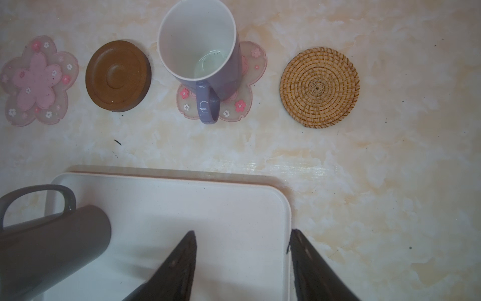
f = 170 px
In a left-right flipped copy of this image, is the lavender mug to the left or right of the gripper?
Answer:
Right.
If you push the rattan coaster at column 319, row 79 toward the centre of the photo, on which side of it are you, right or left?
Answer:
Right.
